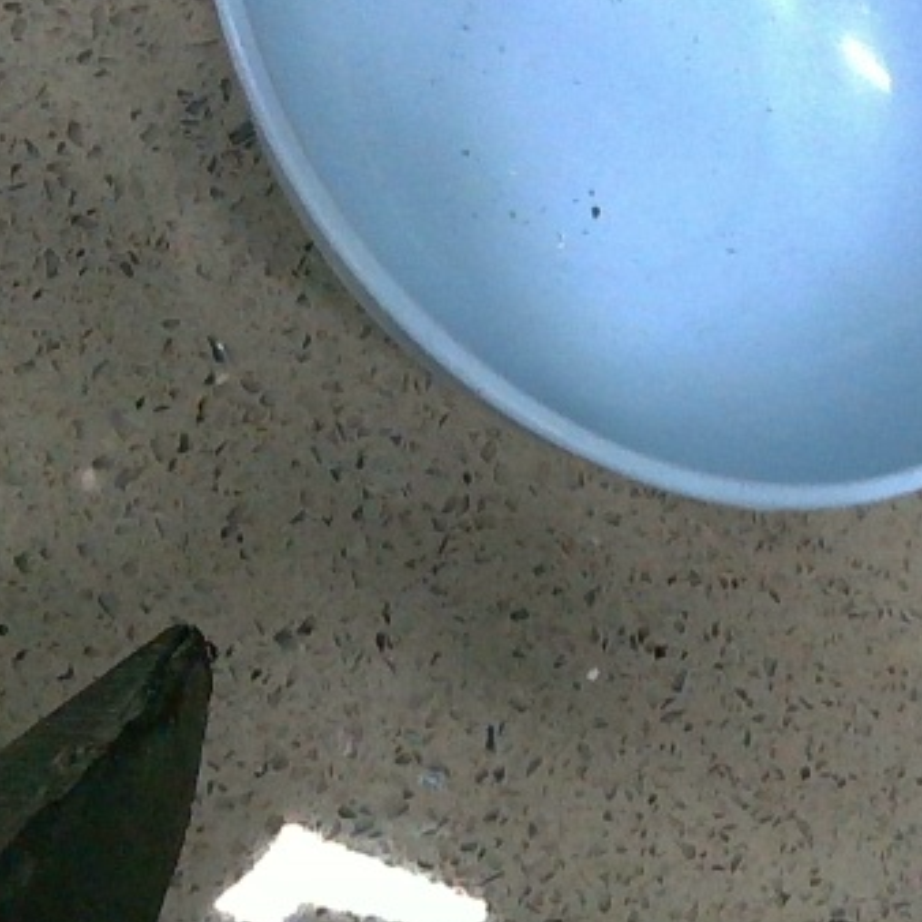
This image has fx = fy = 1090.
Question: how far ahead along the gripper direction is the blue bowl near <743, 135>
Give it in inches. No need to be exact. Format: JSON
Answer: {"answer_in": 4}

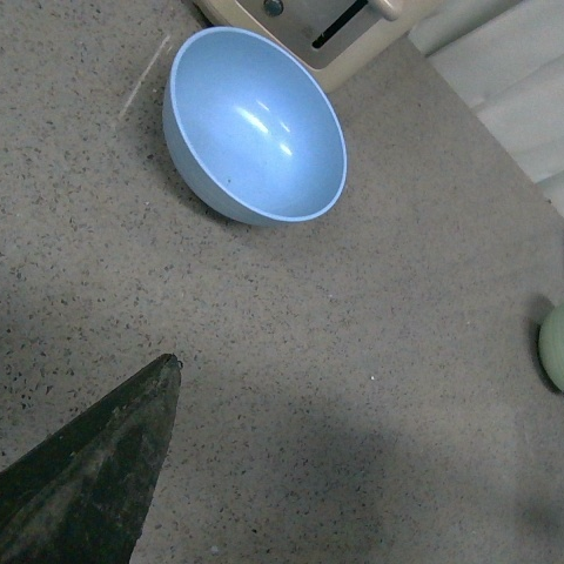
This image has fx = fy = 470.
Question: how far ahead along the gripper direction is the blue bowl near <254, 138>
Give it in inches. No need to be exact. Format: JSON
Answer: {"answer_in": 11}

